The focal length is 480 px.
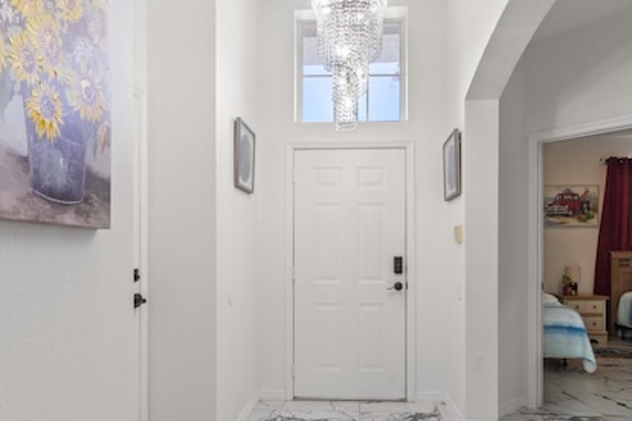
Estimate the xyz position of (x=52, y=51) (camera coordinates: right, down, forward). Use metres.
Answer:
(-0.59, -0.36, 1.15)

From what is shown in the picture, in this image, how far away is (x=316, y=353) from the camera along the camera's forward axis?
3767mm

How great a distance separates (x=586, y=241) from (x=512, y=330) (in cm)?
388

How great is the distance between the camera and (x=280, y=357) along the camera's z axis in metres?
3.75

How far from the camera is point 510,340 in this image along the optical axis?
3.44 m

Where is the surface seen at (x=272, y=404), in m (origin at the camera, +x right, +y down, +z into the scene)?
(-0.33, 1.49, 3.60)

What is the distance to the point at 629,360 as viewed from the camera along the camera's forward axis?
16.4 feet

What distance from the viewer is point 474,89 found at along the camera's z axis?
296 cm

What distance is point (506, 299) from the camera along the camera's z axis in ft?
11.4

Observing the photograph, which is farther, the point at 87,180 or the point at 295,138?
the point at 295,138

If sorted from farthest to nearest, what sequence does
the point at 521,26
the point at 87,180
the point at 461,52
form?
the point at 461,52 → the point at 521,26 → the point at 87,180

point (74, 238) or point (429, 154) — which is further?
point (429, 154)

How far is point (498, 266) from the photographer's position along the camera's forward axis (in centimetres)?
328

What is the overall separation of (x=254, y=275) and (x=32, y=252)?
260 cm

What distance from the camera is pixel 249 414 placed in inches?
132

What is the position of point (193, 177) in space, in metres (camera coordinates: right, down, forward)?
(-0.67, -0.17, 2.71)

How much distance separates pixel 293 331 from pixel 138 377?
1453mm

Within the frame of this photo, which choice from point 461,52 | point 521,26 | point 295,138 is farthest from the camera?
point 295,138

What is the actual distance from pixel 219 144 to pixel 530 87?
2396 millimetres

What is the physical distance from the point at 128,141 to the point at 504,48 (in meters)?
1.92

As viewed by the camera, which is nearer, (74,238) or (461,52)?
(74,238)

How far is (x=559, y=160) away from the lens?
675cm

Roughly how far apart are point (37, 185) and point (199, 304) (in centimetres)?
168
